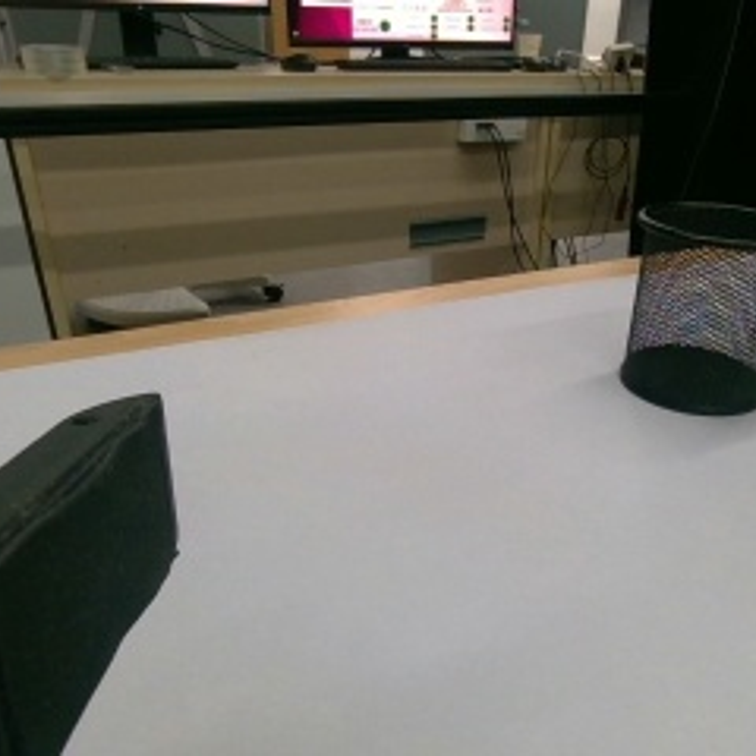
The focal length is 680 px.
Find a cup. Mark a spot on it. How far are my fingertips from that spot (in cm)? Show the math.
Where the fingertips would meet: at (479, 417), depth ≈ 11.2 cm
Cup: at (722, 250), depth ≈ 33.1 cm
Ahead = object depth - fingertip depth = 33.1 - 11.2 = 21.9 cm
Right of the fingertips ≈ 13.9 cm
Down from the fingertips ≈ -6.8 cm
Total distance = sqrt(ahead^2 + right^2 + down^2) = sqrt(21.9^2 + 13.9^2 + (-6.8)^2) = 26.8 cm
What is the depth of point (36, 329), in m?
1.33
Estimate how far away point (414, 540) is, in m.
0.27
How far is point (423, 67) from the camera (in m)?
1.67
